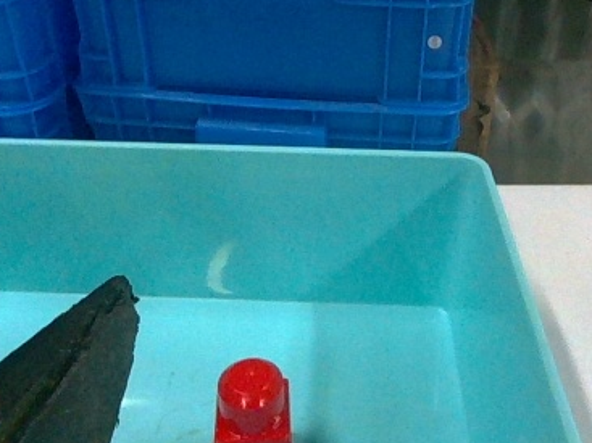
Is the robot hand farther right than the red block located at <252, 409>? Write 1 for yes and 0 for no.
1
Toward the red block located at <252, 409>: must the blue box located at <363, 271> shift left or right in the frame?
Left.
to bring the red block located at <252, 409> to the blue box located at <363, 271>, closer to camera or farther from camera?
Farther.
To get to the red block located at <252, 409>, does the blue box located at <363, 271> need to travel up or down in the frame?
Down.
